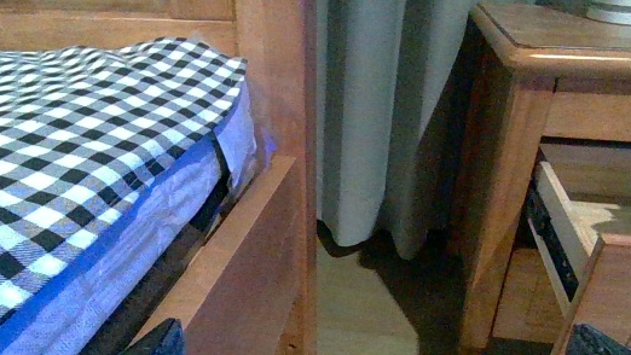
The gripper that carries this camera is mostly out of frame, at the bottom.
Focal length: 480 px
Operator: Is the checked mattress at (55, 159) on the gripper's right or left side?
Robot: left
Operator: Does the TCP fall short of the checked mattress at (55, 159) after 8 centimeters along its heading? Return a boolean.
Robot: true
